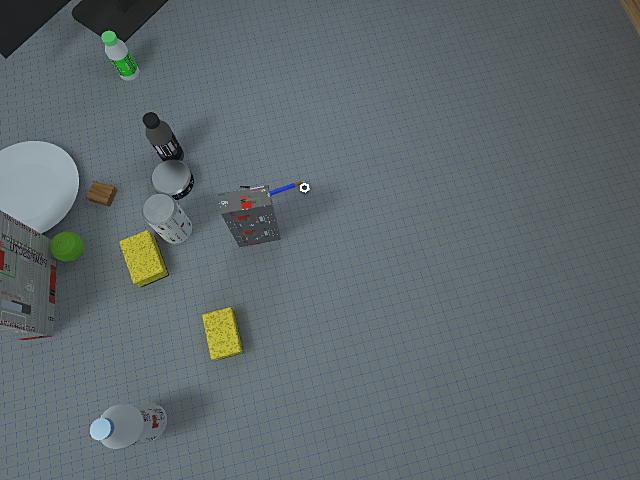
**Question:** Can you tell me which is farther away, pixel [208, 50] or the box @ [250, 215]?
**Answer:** pixel [208, 50]

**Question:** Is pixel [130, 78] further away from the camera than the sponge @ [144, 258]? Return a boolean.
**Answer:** True

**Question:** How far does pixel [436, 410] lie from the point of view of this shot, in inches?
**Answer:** 35.3

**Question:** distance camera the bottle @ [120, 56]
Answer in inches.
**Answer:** 41.4

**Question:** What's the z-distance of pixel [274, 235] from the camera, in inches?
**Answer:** 38.2

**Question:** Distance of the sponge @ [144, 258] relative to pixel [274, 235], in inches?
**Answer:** 10.3

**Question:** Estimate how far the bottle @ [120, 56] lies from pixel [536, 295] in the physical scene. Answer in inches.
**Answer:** 40.2

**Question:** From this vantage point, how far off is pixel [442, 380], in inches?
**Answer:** 36.0

